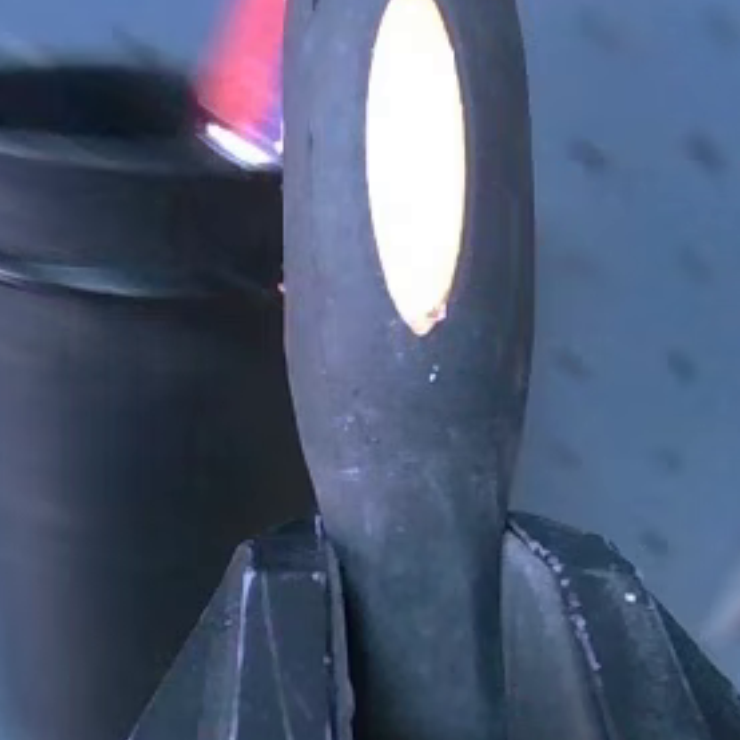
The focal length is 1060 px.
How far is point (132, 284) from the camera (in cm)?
13.9
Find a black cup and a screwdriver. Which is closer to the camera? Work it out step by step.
Black cup: pixel (108, 257), depth ~ 13.7 cm
Screwdriver: pixel (407, 70), depth ~ 9.3 cm
Comparison: 9.3 < 13.7
Closer: screwdriver
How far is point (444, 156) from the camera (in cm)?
9.3
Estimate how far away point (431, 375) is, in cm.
9.2
